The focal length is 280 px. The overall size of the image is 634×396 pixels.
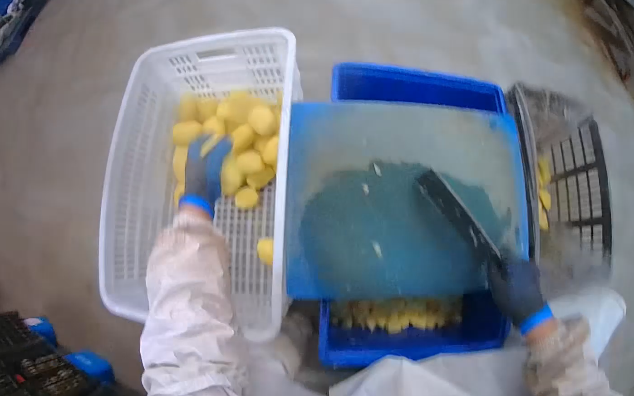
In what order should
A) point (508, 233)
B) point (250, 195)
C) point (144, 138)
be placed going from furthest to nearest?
point (250, 195) → point (144, 138) → point (508, 233)

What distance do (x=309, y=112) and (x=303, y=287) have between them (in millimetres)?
297

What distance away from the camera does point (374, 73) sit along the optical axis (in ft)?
1.711

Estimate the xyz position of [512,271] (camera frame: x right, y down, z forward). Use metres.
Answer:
(0.280, 0.105, 0.320)

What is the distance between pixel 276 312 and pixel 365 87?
0.449 m

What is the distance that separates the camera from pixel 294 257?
1.475ft

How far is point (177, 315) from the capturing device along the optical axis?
0.832ft

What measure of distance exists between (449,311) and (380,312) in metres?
0.187

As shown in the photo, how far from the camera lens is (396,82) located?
0.525 metres

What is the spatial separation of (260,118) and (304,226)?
14.13 inches

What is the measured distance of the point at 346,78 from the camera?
0.526m

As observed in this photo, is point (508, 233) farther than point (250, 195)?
No

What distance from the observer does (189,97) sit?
708 mm

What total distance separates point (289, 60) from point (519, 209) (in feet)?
1.729

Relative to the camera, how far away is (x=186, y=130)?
704 mm

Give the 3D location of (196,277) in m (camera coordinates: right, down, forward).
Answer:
(-0.141, 0.092, 0.297)

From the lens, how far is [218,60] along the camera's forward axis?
59.2 cm

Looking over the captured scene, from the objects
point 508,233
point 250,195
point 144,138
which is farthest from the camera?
point 250,195

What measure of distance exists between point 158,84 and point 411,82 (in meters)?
0.617

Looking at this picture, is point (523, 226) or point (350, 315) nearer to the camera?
point (523, 226)

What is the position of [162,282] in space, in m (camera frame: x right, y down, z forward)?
(-0.175, 0.095, 0.272)

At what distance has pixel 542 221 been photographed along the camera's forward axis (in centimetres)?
66.6
